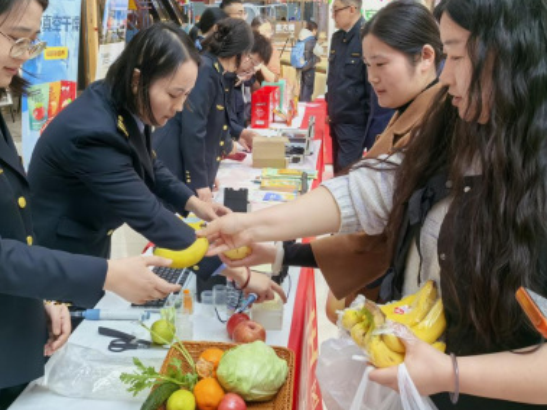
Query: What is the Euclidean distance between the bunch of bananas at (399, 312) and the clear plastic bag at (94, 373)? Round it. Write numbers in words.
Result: three feet
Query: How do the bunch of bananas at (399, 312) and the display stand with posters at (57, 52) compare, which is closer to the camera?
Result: the bunch of bananas
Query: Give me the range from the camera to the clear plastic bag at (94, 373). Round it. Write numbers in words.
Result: seven feet
